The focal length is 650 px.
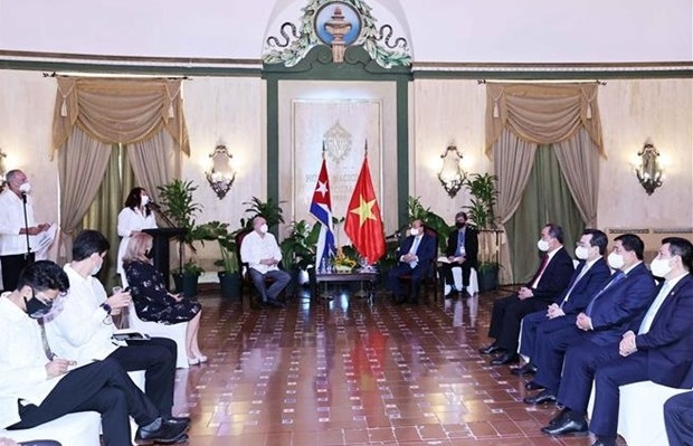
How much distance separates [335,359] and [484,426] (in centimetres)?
219

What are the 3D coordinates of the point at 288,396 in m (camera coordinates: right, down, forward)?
(-0.45, 1.36, 5.09)

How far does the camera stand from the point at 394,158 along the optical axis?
11.4 metres

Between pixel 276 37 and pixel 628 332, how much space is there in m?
8.77

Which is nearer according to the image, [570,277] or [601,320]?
[601,320]

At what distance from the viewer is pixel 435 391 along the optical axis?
513 centimetres

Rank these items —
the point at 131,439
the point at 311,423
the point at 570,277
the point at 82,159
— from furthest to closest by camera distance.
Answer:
the point at 82,159 > the point at 570,277 > the point at 311,423 > the point at 131,439

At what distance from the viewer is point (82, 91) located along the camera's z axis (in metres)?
10.3

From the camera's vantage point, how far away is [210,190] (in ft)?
36.0

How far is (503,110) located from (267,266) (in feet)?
16.4

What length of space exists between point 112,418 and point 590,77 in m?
10.5

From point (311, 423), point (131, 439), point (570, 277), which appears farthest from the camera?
point (570, 277)

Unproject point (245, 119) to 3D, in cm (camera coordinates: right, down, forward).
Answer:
(-172, -177, 1102)

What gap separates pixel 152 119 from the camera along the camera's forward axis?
34.7ft

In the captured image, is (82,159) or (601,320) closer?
(601,320)

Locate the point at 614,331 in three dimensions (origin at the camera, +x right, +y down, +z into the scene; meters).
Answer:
(1.88, 0.76, 4.54)

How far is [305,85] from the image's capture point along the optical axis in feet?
37.1

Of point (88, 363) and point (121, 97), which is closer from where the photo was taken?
point (88, 363)

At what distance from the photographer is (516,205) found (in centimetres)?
1135

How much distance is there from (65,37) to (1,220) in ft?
12.6

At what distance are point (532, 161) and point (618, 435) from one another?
313 inches

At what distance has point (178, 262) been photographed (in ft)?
35.3

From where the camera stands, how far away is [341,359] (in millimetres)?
6250
